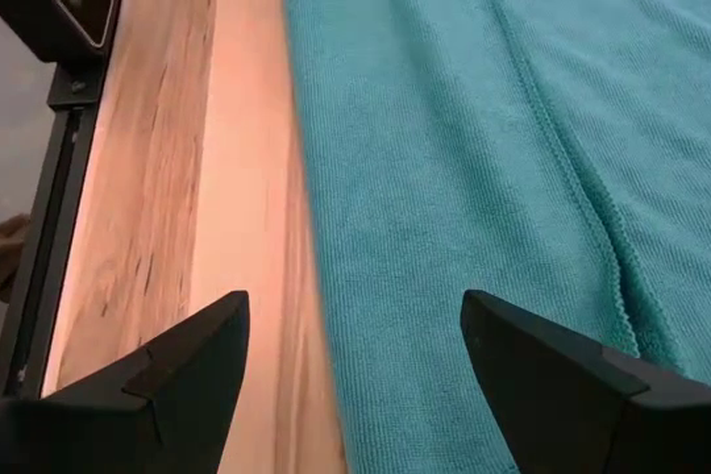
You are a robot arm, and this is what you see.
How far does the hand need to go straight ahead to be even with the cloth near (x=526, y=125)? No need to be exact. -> 9 cm
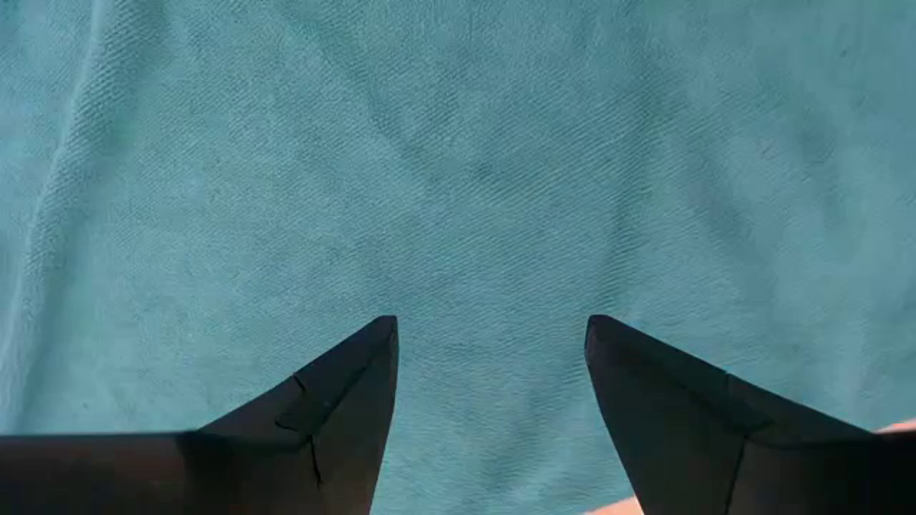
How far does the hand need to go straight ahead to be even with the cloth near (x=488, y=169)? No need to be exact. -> 4 cm
